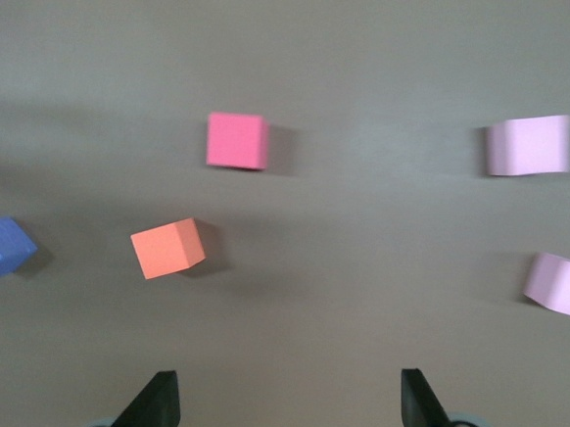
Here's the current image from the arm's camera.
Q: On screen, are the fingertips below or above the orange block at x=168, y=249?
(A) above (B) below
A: (B)
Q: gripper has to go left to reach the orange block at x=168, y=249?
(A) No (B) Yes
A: (B)
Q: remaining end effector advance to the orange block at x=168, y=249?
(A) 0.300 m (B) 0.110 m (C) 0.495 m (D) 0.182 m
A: (A)
